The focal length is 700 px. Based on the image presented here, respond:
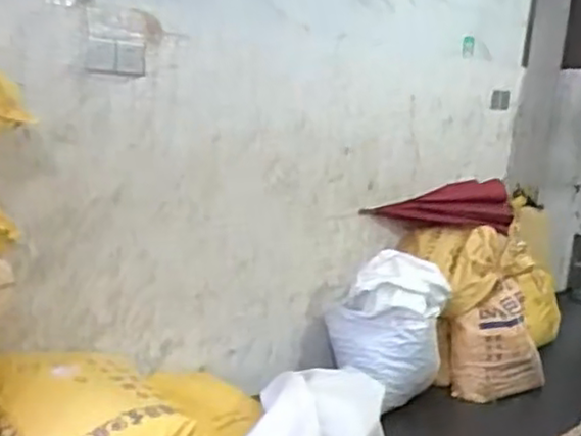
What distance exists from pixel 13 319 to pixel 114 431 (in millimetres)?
553

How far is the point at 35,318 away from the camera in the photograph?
80.00 inches

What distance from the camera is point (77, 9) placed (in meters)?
2.05

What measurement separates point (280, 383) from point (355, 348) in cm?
53.7

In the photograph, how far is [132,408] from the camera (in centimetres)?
176.0

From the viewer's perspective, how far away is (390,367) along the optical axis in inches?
101.59

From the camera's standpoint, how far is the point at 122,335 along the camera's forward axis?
2.24m

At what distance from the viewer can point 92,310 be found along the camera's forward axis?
2.19 metres

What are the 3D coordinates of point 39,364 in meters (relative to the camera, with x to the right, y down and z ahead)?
(-0.662, 0.393, 1.948)

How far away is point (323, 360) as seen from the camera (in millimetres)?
2832

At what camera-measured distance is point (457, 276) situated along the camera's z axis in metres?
2.88

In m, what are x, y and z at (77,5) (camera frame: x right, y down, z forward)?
(-0.587, -0.591, 2.054)

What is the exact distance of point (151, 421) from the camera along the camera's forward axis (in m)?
1.72

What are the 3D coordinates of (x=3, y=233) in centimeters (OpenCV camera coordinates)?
(-63.7, 3.7, 165.5)
